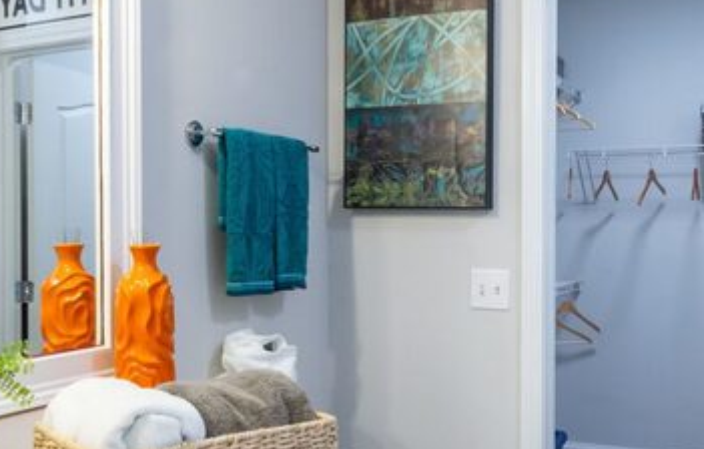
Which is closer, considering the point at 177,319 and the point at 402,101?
the point at 177,319

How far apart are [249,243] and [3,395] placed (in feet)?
2.16

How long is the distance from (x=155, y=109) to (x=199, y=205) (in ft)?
0.81

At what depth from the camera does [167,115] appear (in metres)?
1.77

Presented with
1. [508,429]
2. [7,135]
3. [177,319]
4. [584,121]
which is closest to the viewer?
[7,135]

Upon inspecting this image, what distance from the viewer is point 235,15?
6.49ft

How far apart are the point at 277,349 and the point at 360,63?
2.79ft

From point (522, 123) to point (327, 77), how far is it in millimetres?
584

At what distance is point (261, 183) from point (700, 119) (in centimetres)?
261

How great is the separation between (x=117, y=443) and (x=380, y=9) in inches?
59.4

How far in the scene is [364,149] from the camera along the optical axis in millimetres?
2293

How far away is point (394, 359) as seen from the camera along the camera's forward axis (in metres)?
2.30

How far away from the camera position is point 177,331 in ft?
5.94

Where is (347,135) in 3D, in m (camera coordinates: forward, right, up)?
(2.31, -0.01, 0.25)

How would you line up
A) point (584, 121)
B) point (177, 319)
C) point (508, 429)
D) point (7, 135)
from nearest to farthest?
1. point (7, 135)
2. point (177, 319)
3. point (508, 429)
4. point (584, 121)

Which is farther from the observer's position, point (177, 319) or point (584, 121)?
point (584, 121)

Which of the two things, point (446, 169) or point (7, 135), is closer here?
point (7, 135)

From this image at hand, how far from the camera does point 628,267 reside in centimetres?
396

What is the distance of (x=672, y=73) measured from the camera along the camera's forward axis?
3.88 m

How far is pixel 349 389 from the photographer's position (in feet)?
7.75

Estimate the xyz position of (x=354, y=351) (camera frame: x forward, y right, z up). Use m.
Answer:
(2.35, 0.01, -0.36)

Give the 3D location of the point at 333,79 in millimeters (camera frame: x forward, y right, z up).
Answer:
(2347, -51, 412)

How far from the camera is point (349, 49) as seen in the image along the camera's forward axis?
2.31 m
